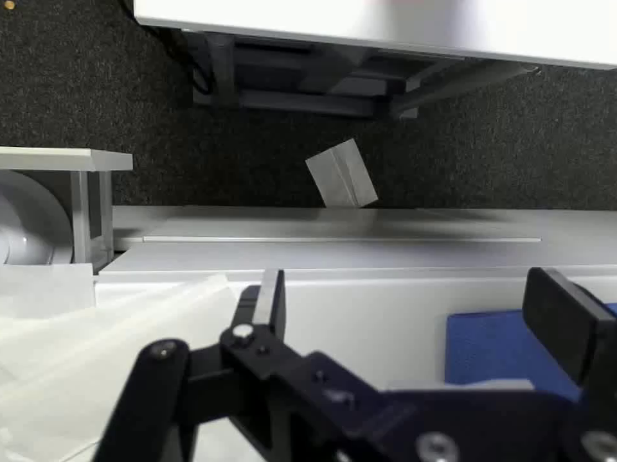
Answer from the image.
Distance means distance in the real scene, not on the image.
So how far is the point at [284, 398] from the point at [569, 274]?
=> approx. 16.7 inches
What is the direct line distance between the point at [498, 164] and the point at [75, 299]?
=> approx. 51.9 inches
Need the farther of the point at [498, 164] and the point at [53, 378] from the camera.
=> the point at [498, 164]
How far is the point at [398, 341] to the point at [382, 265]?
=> approx. 2.8 inches
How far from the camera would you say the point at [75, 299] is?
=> approx. 13.6 inches
